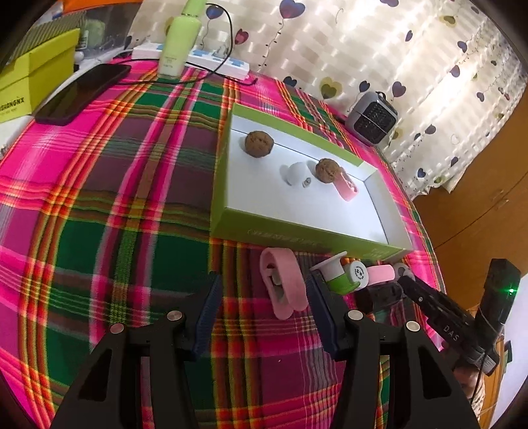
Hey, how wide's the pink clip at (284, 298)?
2.6 cm
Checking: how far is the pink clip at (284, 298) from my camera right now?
13.1 cm
